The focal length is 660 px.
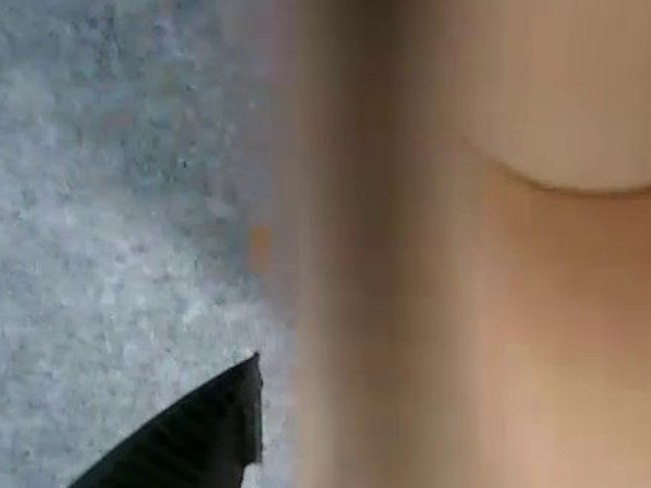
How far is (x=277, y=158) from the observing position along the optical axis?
0.186 meters

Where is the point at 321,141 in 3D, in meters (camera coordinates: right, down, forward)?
(-0.001, -0.028, 0.185)

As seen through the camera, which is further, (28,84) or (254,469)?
(254,469)

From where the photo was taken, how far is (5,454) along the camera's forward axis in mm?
211

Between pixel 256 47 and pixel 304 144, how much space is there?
28 millimetres

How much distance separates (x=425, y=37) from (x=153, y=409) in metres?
0.137

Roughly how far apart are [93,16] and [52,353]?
0.100 metres

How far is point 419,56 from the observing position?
0.173 meters

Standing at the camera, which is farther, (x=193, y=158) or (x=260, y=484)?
(x=260, y=484)

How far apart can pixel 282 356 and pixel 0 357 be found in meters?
0.088

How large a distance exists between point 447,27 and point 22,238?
0.131 metres

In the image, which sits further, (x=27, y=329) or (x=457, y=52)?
(x=27, y=329)

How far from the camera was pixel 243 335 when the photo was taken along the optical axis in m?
0.202

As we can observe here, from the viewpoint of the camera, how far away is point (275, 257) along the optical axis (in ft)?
0.639

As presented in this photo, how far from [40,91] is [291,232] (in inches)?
3.09

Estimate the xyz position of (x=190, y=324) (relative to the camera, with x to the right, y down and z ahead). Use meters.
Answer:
(-0.041, 0.024, 0.200)

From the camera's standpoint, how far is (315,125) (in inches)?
7.22

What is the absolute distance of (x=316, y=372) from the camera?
0.200 m

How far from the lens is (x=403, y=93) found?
0.578ft

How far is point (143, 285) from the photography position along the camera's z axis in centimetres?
19.6

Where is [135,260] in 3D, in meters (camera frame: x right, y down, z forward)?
(-0.056, 0.005, 0.193)
